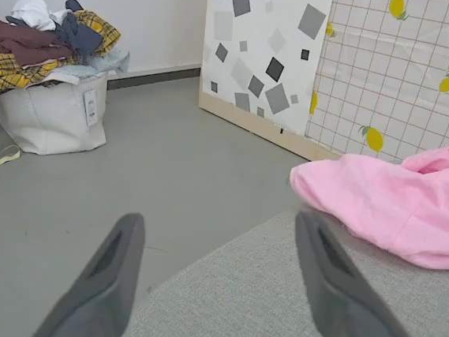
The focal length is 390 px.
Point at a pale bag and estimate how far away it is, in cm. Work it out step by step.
Pixel: (50, 115)
Edges: (3, 127), (103, 110)
Apparent size = √((103 − 3)² + (127 − 110)²) = 101 px
Real size ≈ 32.8 cm
Distance from the camera = focal length × real size / apparent size = 390 × 32.8 / 101 = 126.7 cm
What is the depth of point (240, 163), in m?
1.327
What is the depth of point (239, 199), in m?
1.136
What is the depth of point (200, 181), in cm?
121.4
